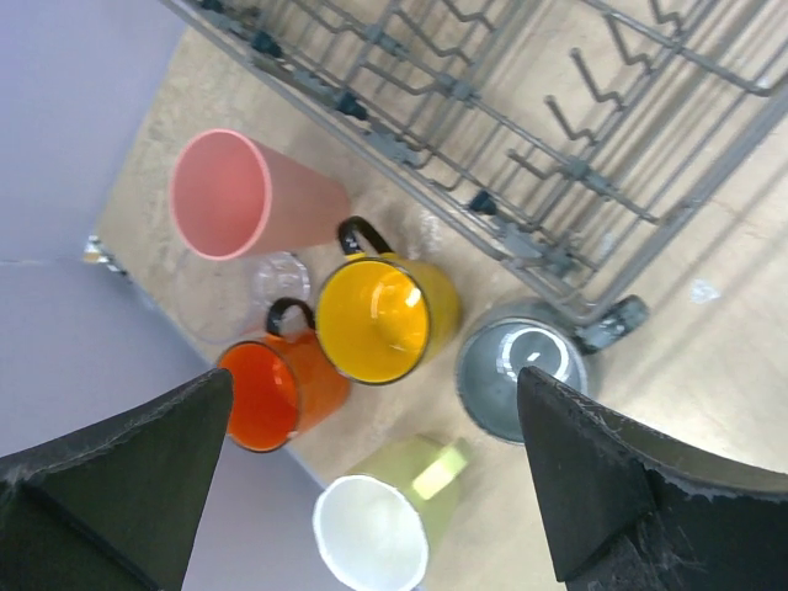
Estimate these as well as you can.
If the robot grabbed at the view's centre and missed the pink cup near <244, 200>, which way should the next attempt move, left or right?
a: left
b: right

a: left

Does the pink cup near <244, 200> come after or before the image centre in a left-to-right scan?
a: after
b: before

b: before

